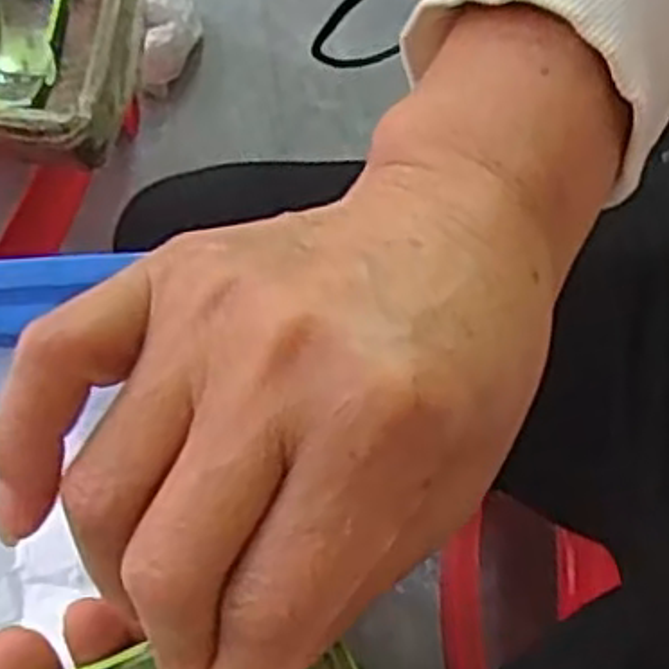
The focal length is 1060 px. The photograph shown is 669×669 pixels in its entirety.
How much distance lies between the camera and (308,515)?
0.615 ft

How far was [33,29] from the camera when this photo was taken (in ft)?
2.13

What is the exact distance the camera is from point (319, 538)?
0.19m

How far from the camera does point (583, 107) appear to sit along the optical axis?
0.822ft

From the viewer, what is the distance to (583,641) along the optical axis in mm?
479

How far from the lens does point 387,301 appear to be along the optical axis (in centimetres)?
20.2

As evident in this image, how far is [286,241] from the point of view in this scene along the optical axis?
0.719ft

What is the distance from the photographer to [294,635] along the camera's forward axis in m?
0.19

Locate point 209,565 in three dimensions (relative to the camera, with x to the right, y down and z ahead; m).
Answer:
(-0.022, 0.042, 0.188)

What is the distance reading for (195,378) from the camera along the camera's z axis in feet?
0.65
